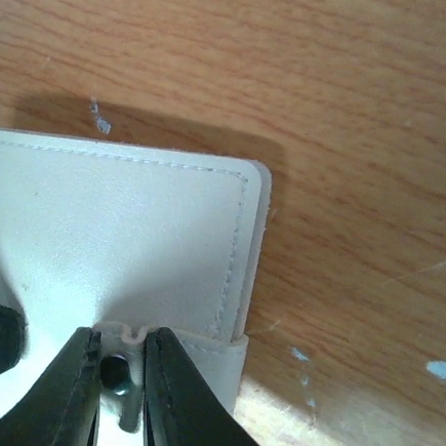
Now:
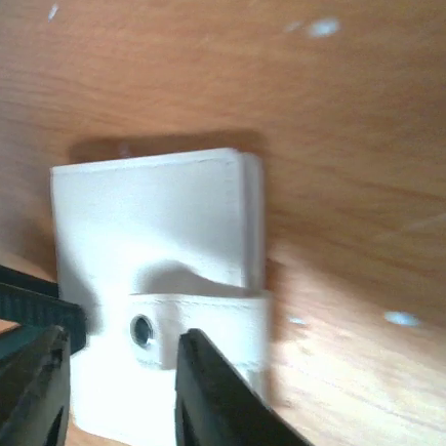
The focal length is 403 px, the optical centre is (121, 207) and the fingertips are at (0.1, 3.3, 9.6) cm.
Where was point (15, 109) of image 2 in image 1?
out of view
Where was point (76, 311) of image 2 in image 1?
[11, 318]
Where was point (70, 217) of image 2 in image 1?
[5, 204]
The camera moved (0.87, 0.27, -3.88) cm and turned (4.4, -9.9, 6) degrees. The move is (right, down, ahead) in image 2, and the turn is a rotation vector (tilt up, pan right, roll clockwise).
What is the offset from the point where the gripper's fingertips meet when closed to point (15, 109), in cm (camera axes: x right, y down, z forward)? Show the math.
Same point in image 1: out of view, so can't triangulate
Depth ≈ 18.3 cm
Right of the camera = (x - centre x) × depth / focal length = (15 - 121) × 18.3 / 403 = -4.8 cm
Down from the camera = (y - centre y) × depth / focal length = (109 - 207) × 18.3 / 403 = -4.5 cm
Offset = (right, down, depth) - fingertips = (-4.8, -4.5, 18.3) - (0.1, 3.3, 9.6) = (-4.9, -7.8, 8.7) cm
Between the fingers? no
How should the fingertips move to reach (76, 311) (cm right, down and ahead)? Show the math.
Same point in image 1: (11, 318)
Lens distortion: small
Corrected for the turn = (11, 318) rotated by (-4.4, 9.9, -6) degrees = (95, 356)
Shift in y = 356 - 311 = 45 px
Pixels from centre = 356 - 207 = 149 px
Depth = (focal length × move down - pixels from centre × move ahead) / shift = (403 × 0.27 - 149 × (-3.88)) / 45 = (108.81 - (-578.12)) / 45 = 686.93 / 45 = 15.3 cm
Right of the camera = (x - centre x) × depth / focal length = (76 - 121) × 15.3 / 403 = -1.7 cm
Down from the camera = (y - centre y) × depth / focal length = (311 - 207) × 15.3 / 403 = 3.9 cm
Offset = (right, down, depth) - fingertips = (-1.7, 3.9, 15.3) - (0.1, 3.3, 9.6) = (-1.8, 0.6, 5.7) cm
Between the fingers? no
